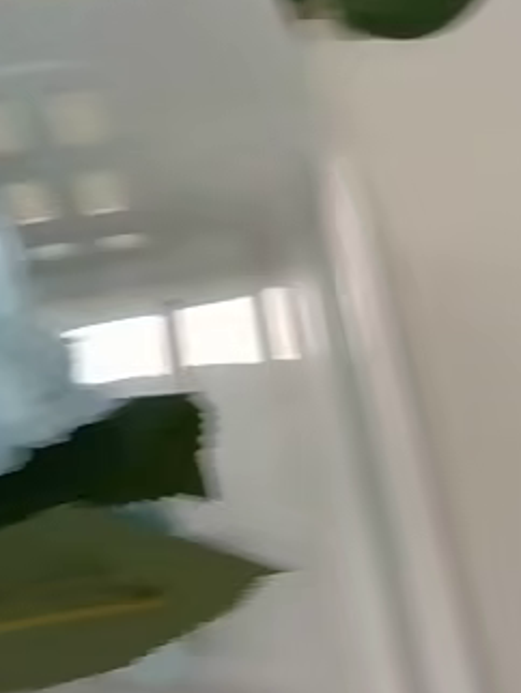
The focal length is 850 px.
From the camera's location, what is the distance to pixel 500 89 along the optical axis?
34.7cm

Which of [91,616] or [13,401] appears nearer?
[13,401]

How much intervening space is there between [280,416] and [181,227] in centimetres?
8.0

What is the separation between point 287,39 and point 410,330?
0.117m

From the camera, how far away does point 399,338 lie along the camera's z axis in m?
0.310

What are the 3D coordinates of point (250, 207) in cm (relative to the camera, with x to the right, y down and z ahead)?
(-0.3, -5.2, 31.1)

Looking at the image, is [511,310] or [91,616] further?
[511,310]

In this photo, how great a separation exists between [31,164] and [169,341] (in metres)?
0.077

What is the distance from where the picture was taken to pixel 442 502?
290 millimetres

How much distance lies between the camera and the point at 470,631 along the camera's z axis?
275 millimetres

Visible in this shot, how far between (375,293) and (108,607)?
0.126m

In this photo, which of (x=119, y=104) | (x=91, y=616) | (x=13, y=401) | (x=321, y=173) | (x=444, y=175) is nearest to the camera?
(x=13, y=401)

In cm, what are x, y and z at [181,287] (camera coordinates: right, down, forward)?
(-2.8, -2.2, 31.1)

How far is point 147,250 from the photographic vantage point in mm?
314

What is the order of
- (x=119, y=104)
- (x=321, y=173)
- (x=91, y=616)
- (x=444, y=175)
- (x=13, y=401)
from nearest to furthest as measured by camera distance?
(x=13, y=401)
(x=91, y=616)
(x=119, y=104)
(x=321, y=173)
(x=444, y=175)

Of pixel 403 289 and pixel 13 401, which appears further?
pixel 403 289

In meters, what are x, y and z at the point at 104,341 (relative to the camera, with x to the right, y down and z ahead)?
(-0.055, -0.002, 0.303)

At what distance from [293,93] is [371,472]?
0.411ft

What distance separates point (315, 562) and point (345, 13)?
0.229 m

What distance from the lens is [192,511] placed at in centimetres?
28.3

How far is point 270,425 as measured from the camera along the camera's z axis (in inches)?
11.53

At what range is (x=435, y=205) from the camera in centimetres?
32.9

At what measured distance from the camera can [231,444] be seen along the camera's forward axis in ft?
0.953
